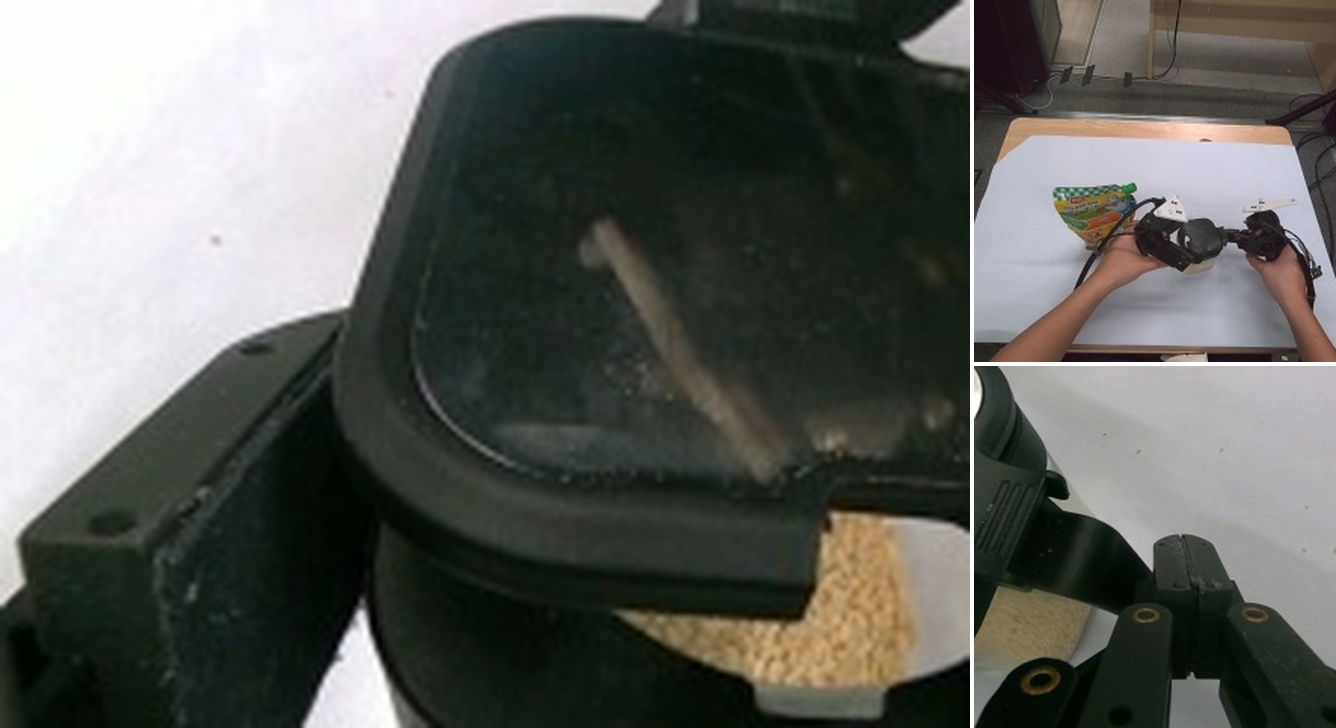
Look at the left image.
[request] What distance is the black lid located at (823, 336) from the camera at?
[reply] 78 mm.
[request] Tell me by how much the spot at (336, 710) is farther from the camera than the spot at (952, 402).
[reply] 94 mm.
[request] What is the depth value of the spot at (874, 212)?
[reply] 87 mm.
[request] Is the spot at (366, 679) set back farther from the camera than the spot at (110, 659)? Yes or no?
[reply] Yes.
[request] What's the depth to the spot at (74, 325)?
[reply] 204 mm.
